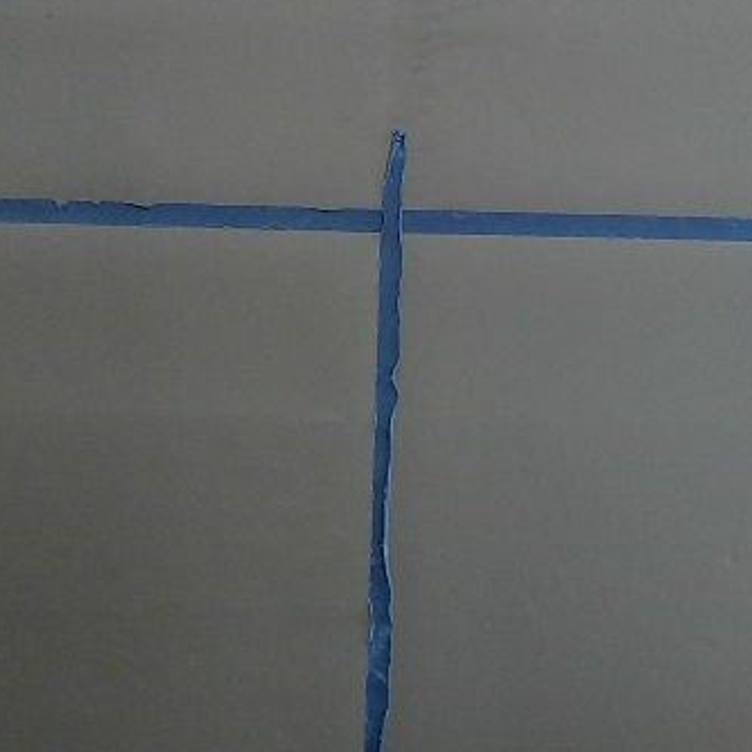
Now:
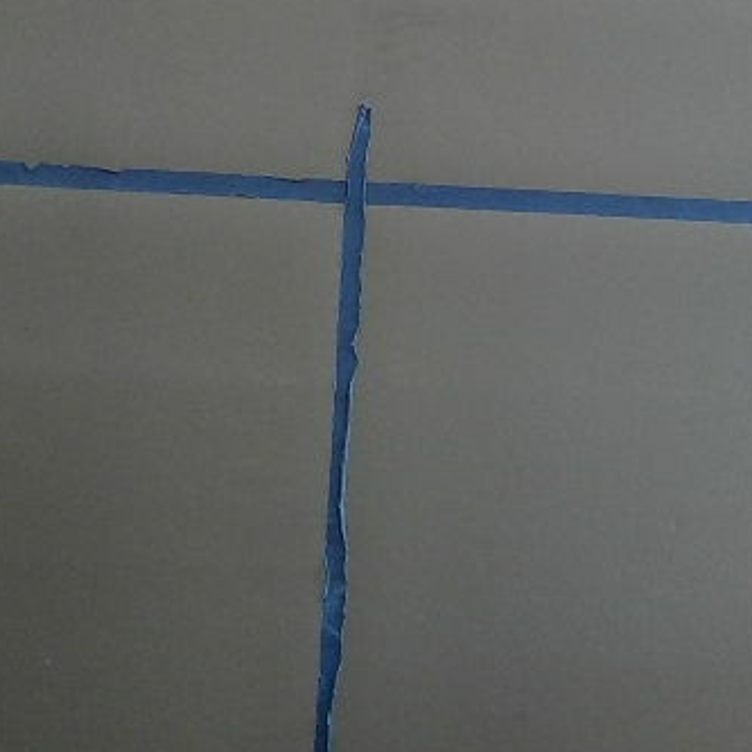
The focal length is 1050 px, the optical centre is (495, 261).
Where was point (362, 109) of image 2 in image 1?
[396, 135]
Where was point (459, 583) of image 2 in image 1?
[508, 624]
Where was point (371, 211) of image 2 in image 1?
[408, 240]
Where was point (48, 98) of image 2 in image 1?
[76, 133]
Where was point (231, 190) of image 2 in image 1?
[264, 223]
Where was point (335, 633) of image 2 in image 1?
[381, 677]
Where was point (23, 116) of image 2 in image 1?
[51, 152]
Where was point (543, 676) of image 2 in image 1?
[597, 718]
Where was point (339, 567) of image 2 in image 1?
[384, 609]
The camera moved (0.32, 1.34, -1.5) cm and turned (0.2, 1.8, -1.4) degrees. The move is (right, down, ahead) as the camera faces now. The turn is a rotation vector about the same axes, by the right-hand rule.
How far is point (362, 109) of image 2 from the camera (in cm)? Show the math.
Same point in image 1: (396, 135)
Lens distortion: small
Without the rotation = (396, 135) rotated by (-0.2, -1.8, 1.4) degrees = (366, 136)
Parallax in y = 136 − 109 = 27 px
Pixels from centre = 136 − 261 = -125 px
Depth = (focal length × move down − pixels from centre × move ahead) ÷ parallax = (1050 × 1.34 − (-125) × (-1.5)) ÷ 27 = (1407 − 187.5) ÷ 27 = 1219.5 ÷ 27 = 45.2 cm
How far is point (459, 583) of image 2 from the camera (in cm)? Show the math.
Same point in image 1: (508, 624)
Lens distortion: small
Without the rotation = (508, 624) rotated by (-0.2, -1.8, 1.4) degrees = (466, 628)
Parallax in y = 628 − 583 = 45 px
Pixels from centre = 628 − 261 = 367 px
Depth = (focal length × move down − pixels from centre × move ahead) ÷ parallax = (1050 × 1.34 − 367 × (-1.5)) ÷ 45 = (1407 − (-550.5)) ÷ 45 = 1957.5 ÷ 45 = 43.5 cm
